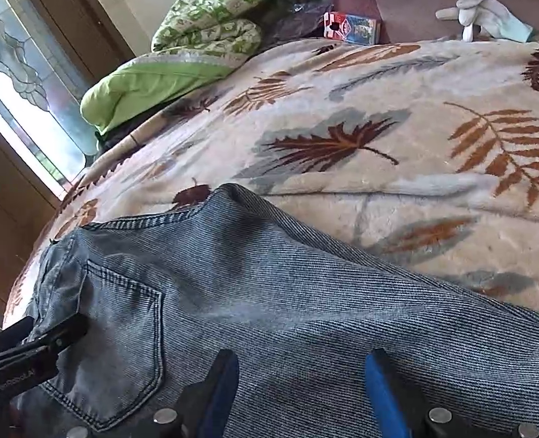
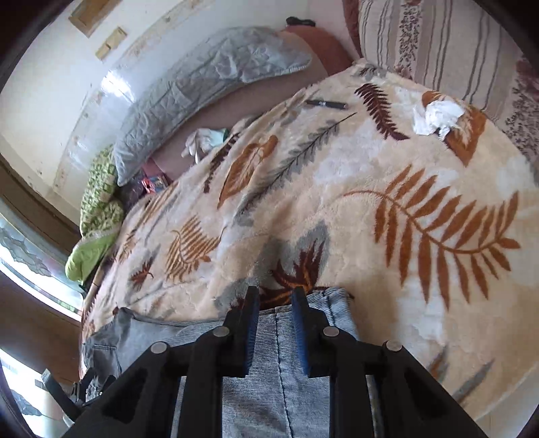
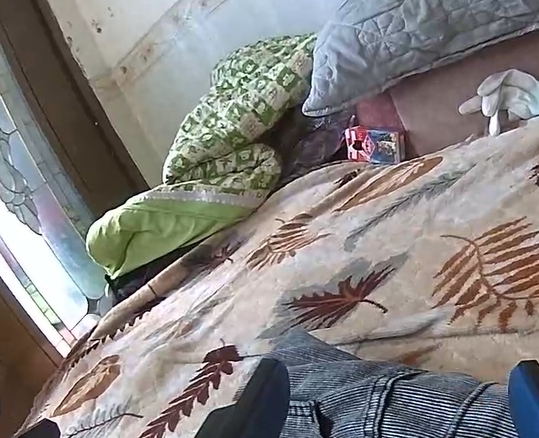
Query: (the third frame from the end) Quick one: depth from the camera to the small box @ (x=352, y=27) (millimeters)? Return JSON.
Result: {"answer_mm": 501}
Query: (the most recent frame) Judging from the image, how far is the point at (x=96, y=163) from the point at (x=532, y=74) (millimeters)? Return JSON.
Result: {"answer_mm": 1253}
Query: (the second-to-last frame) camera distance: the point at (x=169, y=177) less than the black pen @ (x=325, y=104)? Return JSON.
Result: {"answer": false}
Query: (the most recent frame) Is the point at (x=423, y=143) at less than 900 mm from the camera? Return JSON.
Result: {"answer": true}
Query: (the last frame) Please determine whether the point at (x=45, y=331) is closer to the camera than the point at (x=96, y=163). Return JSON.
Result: {"answer": true}
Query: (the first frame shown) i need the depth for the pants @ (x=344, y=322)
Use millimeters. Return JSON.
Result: {"answer_mm": 121}
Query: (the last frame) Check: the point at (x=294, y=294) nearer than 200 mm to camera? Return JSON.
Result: {"answer": false}
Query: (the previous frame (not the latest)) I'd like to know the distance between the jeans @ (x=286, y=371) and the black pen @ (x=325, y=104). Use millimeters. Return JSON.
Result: {"answer_mm": 429}
